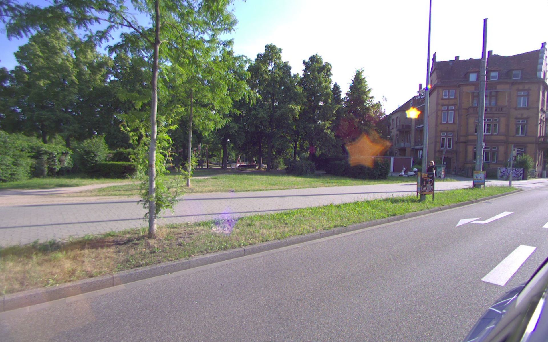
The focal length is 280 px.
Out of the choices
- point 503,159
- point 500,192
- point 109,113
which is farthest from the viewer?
point 503,159

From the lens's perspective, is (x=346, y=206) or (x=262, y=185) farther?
(x=262, y=185)

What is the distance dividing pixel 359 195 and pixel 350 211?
4.13 meters

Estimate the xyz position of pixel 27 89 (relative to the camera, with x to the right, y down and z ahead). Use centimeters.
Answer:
(-2437, -761, 2844)

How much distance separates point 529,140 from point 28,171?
5292cm

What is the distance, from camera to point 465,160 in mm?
40031

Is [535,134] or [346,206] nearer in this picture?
[346,206]

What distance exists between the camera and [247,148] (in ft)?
131

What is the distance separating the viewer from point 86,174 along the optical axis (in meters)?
16.7

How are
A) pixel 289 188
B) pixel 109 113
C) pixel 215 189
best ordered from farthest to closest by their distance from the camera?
pixel 109 113 → pixel 289 188 → pixel 215 189

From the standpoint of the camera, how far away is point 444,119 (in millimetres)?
45206

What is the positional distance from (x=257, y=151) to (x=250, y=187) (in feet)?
84.8

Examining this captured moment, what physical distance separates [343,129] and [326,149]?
3.22 metres

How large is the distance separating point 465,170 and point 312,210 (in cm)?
3985

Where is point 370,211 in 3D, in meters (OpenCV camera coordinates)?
(3.08, 1.28, 8.71)

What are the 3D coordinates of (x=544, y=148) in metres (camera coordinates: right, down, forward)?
(39.19, -2.58, 40.48)

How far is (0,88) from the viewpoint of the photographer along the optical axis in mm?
30832

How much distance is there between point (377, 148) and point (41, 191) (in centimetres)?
5727

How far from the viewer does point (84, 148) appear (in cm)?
1631

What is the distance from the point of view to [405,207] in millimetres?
9673

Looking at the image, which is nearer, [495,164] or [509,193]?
[509,193]

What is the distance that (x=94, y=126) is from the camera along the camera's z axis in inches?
1246

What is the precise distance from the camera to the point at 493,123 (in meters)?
38.1
